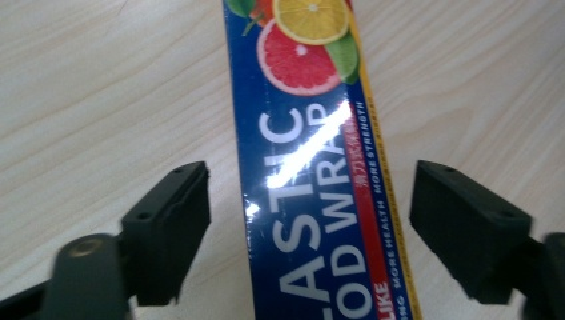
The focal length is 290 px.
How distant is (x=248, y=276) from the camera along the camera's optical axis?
132 millimetres

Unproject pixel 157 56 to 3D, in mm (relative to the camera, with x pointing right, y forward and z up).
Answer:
(-65, 151, 54)

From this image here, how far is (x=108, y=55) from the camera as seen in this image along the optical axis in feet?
0.483

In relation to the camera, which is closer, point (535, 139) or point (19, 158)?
point (19, 158)

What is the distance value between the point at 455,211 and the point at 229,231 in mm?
93

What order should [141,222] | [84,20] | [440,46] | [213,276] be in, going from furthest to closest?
[440,46], [84,20], [213,276], [141,222]

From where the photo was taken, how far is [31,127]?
0.441ft

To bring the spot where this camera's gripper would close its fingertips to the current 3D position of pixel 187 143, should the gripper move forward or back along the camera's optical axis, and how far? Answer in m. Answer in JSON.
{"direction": "forward", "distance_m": 0.029}

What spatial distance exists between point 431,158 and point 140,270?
14.8 cm

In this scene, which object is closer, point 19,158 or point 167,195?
point 167,195

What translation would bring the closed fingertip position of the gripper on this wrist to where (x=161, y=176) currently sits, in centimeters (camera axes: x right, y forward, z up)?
(-6.7, 2.3, 0.0)

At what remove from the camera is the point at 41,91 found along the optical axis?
0.139 metres

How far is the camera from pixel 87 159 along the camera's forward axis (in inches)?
5.29

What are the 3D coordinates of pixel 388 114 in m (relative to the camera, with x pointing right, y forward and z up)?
(0.059, 0.160, 0.026)

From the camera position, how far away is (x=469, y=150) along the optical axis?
0.531ft

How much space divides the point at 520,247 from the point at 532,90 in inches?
6.31

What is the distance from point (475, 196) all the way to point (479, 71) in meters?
0.137

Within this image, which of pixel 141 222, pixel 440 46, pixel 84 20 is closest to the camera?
pixel 141 222

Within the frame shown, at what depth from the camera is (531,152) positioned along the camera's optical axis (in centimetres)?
16.6

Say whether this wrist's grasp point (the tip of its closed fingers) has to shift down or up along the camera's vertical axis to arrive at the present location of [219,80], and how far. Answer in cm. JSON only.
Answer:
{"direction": "up", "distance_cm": 4.9}

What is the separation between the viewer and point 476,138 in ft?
0.538

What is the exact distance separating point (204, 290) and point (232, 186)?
48 mm

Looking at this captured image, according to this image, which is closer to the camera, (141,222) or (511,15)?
(141,222)

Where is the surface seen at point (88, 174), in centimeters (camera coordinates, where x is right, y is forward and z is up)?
(-9.0, 13.3, -0.6)

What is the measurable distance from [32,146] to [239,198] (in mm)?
98

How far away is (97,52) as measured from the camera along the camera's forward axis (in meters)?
0.147

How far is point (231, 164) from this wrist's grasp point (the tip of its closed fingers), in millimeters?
46
